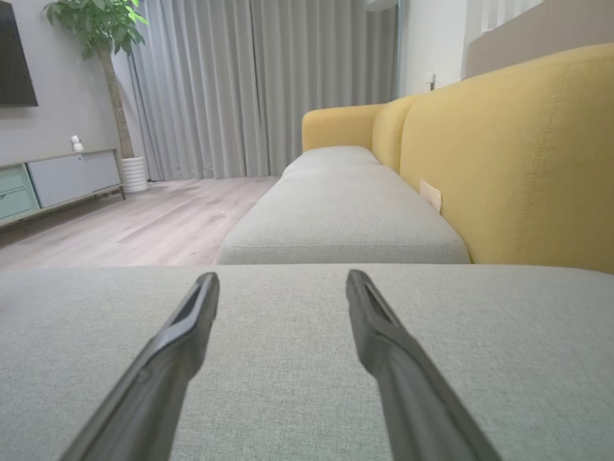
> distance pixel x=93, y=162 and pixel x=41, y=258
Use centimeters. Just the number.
127
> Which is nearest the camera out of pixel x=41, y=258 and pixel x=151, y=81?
pixel x=41, y=258
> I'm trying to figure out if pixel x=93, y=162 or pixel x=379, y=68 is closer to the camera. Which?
pixel x=93, y=162
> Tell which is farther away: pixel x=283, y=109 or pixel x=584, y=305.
pixel x=283, y=109
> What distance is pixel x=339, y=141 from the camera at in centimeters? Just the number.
288
